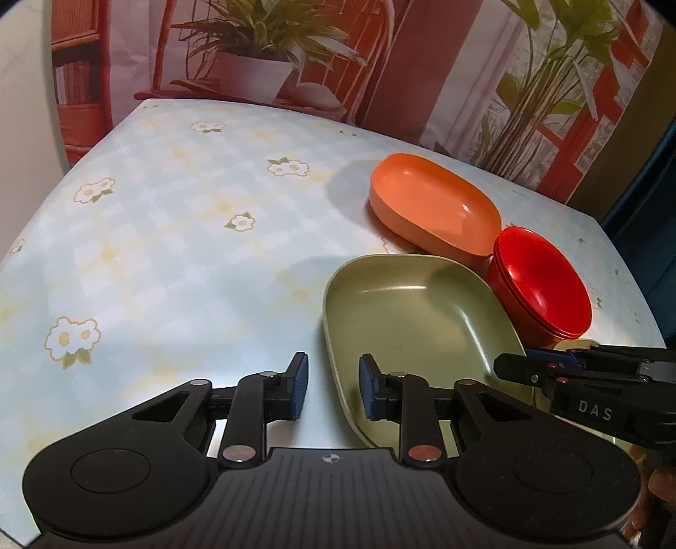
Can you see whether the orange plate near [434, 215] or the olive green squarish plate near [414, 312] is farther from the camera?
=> The orange plate
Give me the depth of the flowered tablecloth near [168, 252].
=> 222 mm
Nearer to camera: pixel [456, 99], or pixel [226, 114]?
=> Pixel [226, 114]
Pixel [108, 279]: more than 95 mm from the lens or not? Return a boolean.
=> True
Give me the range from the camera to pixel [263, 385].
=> 94 mm
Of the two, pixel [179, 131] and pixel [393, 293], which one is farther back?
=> Pixel [179, 131]
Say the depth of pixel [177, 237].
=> 232 mm
